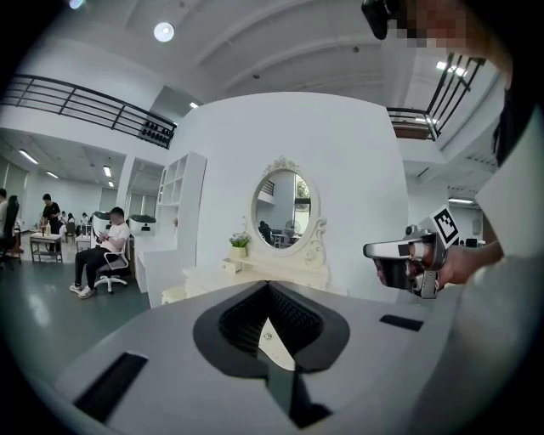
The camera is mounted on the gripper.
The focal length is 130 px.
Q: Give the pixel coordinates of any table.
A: (255, 273)
